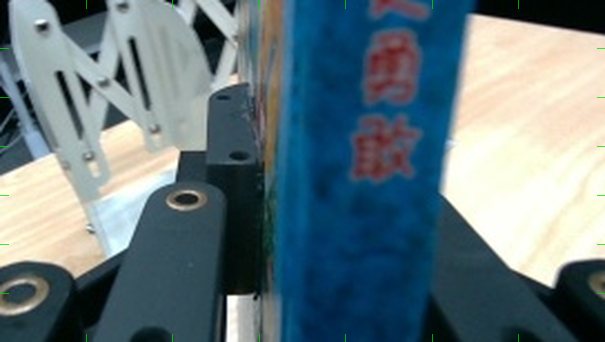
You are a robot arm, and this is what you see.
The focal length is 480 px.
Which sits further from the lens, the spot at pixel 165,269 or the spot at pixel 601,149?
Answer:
The spot at pixel 601,149.
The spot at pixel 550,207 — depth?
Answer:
346 mm.
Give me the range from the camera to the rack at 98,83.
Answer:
343 mm.
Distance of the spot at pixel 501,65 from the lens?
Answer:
525 mm.
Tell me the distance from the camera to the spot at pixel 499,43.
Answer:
571 mm.
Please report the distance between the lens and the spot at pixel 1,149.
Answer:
1635 mm.
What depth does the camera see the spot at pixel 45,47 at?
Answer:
295 mm.
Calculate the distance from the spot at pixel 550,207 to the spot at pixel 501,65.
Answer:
228 mm.
